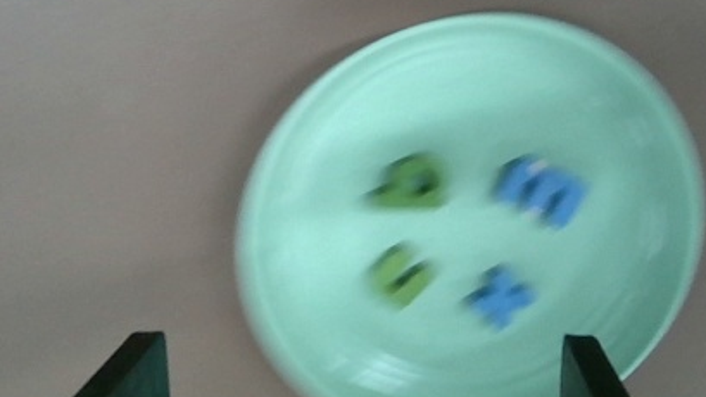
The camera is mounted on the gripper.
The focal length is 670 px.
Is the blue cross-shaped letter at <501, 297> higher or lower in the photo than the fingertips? Higher.
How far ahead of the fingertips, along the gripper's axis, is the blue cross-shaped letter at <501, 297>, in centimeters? 14.7 centimeters.
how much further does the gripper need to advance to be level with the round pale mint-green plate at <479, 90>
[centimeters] 13.7 centimeters.
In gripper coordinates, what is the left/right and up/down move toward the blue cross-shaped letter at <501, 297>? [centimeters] Right by 5.5 centimeters / down by 3.4 centimeters.
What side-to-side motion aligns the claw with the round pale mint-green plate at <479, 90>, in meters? Right by 0.042 meters.
